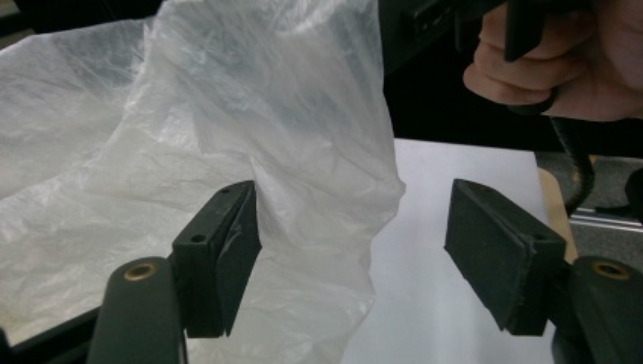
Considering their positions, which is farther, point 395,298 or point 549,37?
point 395,298

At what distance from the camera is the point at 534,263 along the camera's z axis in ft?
0.206

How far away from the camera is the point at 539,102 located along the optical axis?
0.565 ft

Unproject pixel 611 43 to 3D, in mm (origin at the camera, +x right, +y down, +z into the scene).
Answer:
(130, -62, 147)

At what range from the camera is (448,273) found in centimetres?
25.7

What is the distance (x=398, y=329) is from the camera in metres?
0.228

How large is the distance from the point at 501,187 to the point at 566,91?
164 mm

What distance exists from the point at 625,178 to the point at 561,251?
5.404ft

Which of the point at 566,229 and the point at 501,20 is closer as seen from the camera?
the point at 501,20

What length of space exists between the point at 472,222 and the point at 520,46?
0.275 feet

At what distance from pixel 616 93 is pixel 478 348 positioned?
0.169 m

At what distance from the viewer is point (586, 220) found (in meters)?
1.126

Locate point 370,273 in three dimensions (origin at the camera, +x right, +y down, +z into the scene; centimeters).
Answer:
(3.9, 7.3, 26.3)

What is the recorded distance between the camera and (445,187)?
32.9cm

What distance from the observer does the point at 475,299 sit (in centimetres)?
23.9

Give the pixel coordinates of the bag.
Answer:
(226, 152)

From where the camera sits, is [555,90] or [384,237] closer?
[555,90]

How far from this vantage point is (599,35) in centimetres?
14.8
